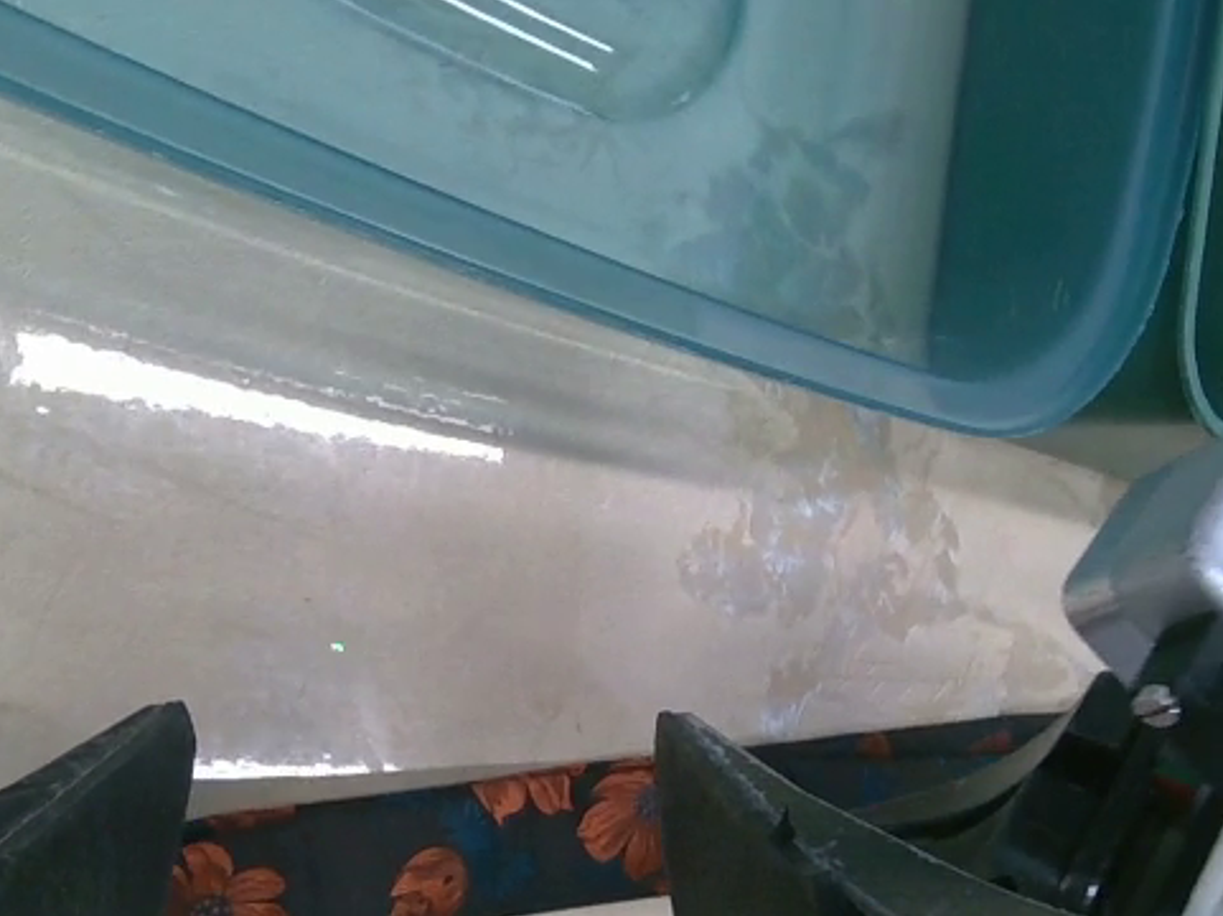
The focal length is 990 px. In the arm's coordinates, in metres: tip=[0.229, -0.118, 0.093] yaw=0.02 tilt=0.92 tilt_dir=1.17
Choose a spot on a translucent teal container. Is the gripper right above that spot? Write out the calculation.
Translucent teal container: at (883, 176)
Where the gripper would land: (253, 664)
Error right in the image: about 0.203 m
Error up in the image: about 0.145 m
Image right, in the arm's axes = (cos(yaw), sin(yaw)) = (cos(0.02), sin(0.02)) = (1.000, 0.020)
Image up, in the arm's axes = (-sin(yaw), cos(yaw)) = (-0.020, 1.000)
Move = error right * image right + error up * image up = 0.203 * (1.000, 0.020) + 0.145 * (-0.020, 1.000) = (0.200, 0.149) m
Goal = tip + move = (0.229, -0.118) + (0.200, 0.149) = (0.429, 0.031) m
Distance to move = sqrt(0.200^2 + 0.149^2) = 0.249 m
Lined up (within 0.02 m)? 0.249 >= 0.02, so no
